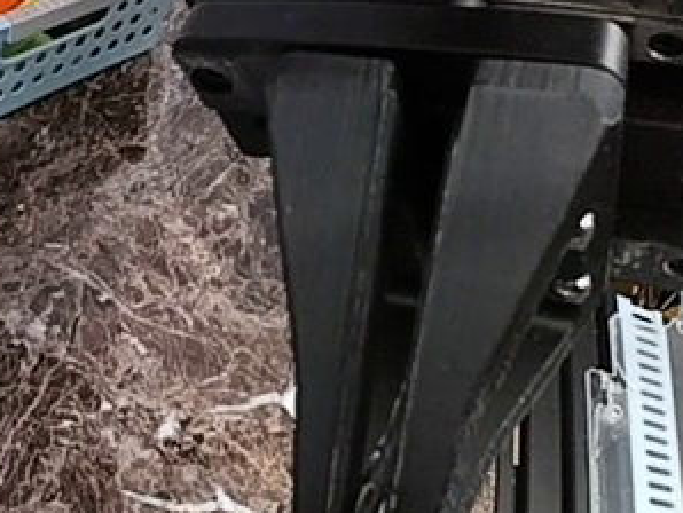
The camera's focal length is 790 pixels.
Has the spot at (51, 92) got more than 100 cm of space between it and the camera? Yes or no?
no
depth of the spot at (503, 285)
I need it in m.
0.097 m
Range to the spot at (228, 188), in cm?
45.9 cm
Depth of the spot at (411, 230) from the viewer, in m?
0.116 m
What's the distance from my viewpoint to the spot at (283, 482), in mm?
356 mm
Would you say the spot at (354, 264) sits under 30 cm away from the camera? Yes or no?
yes
